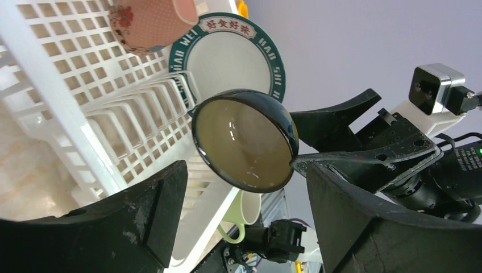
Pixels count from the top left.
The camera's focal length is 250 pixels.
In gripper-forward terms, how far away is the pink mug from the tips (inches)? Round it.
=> 10
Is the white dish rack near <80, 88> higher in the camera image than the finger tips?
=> yes
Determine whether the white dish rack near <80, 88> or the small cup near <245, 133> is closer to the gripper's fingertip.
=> small cup
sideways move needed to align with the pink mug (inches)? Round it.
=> 5 left
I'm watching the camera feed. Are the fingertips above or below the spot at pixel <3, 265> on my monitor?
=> above
